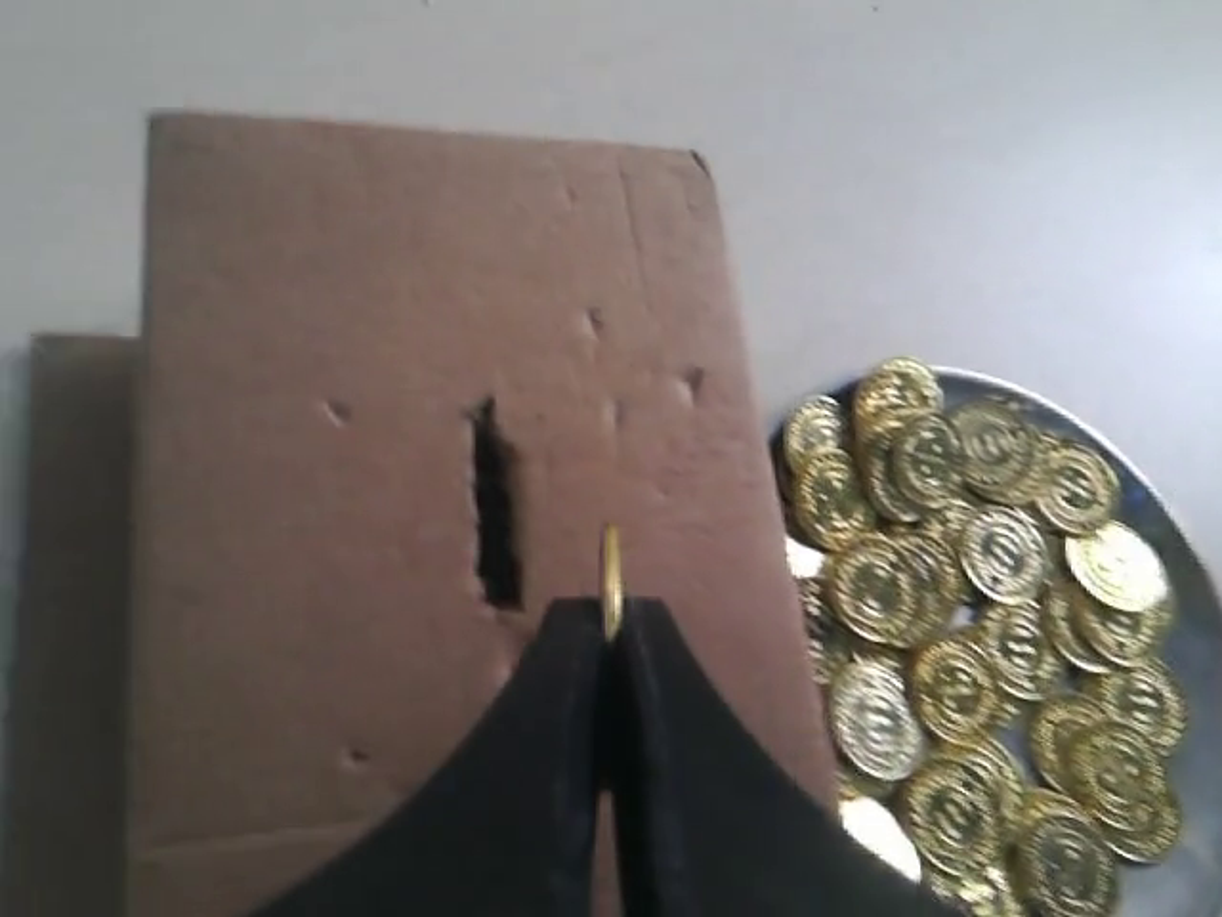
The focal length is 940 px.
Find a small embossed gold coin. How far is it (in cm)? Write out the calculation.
Position in the image: (1003, 543)
Endpoints: (1004, 509), (1004, 602)
Size in pixels = 602 - 509 = 93 px
True size ≈ 3.4 cm
Distance from the camera = focal length · true size / size in pixels = 940 · 3.4 / 93 = 34.4 cm
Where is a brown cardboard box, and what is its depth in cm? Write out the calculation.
Position in the image: (417, 335)
Endpoints: (136, 515), (779, 515)
Size in pixels = 779 - 136 = 643 px
True size ≈ 13.2 cm
Distance from the camera = focal length · true size / size in pixels = 940 · 13.2 / 643 = 19.3 cm
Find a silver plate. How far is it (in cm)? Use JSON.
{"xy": [1194, 772], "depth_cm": 32.3}
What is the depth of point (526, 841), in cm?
6.7
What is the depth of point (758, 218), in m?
0.38
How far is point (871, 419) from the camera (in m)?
0.33
